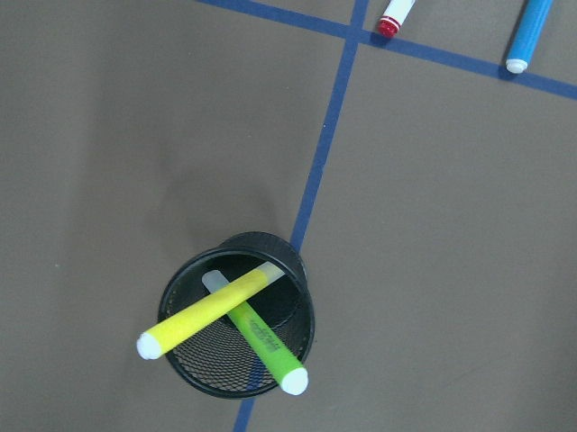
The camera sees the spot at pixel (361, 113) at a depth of 32.0 centimeters.
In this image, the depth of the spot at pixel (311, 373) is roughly 33.9 centimeters.
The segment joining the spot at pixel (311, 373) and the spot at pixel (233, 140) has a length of 19.7 centimeters.
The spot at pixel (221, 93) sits 32.2 centimeters from the camera.
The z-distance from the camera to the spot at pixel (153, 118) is 32.5 centimeters.
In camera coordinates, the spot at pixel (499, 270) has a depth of 32.7 centimeters.
